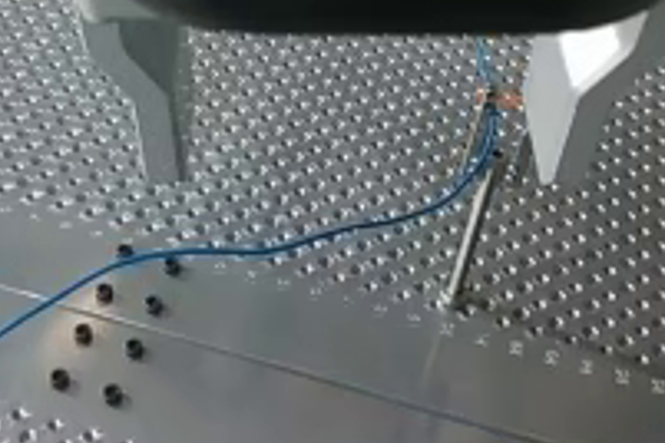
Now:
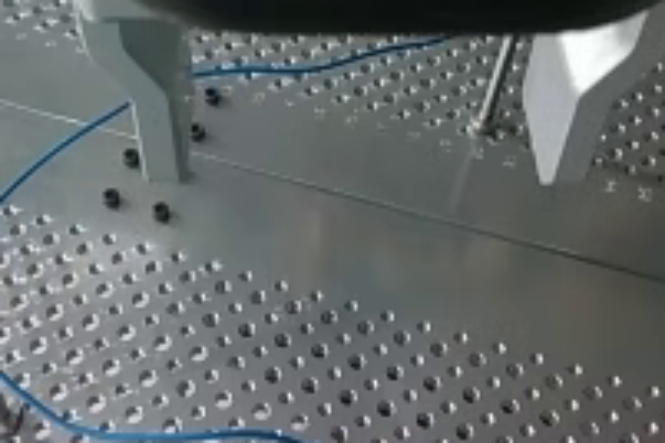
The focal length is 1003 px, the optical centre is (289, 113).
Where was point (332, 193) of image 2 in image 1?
[295, 373]
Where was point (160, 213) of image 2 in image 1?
[111, 396]
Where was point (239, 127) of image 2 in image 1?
[200, 300]
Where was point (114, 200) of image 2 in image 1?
[62, 381]
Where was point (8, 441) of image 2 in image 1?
out of view
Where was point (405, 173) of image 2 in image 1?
[372, 351]
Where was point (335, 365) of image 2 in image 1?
out of view
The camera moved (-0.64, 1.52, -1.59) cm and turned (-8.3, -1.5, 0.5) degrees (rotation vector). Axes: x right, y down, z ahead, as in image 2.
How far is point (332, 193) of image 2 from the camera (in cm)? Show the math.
Match in image 1: (295, 373)
Lens distortion: small
Corrected for the turn = (295, 373) rotated by (8.3, 1.5, -0.5) degrees = (322, 222)
Shift in y = 222 - 193 = 29 px
Pixels from centre = 222 - 113 = 109 px
Depth = (focal length · move down - pixels from centre · move ahead) / shift = (1003 · 1.52 - 109 · (-1.59)) / 29 = (1524.56 - (-173.31)) / 29 = 1697.87 / 29 = 58.5 cm
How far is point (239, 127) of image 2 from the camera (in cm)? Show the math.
Match in image 1: (200, 300)
Lens distortion: small
Corrected for the turn = (200, 300) rotated by (8.3, 1.5, -0.5) degrees = (229, 153)
Shift in y = 153 - 127 = 26 px
Pixels from centre = 153 - 113 = 40 px
Depth = (focal length · move down - pixels from centre · move ahead) / shift = (1003 · 1.52 - 40 · (-1.59)) / 26 = (1524.56 - (-63.6)) / 26 = 1588.16 / 26 = 61.1 cm
